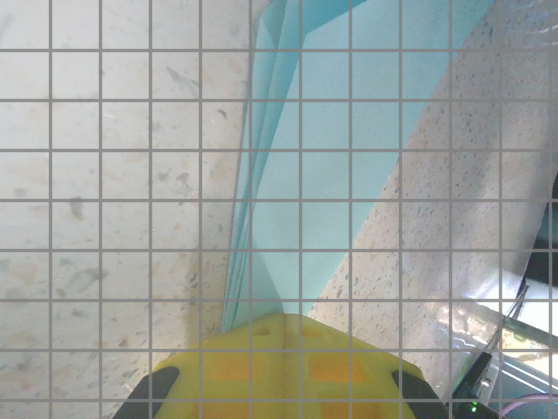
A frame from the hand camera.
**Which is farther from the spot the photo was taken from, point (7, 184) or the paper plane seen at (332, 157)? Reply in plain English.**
The more distant is the paper plane seen at (332, 157).

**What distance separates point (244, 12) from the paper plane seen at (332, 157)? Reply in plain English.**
I get 4.1 centimetres.

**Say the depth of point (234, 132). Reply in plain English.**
It's 6.6 centimetres away.

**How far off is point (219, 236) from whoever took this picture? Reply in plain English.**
Estimated at 7.1 centimetres.

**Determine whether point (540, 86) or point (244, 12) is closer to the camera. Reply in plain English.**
The closer one is point (244, 12).

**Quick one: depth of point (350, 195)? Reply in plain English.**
10.1 centimetres.

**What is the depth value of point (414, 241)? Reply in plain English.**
Roughly 14.9 centimetres.

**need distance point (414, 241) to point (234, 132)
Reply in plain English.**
roughly 11.2 centimetres

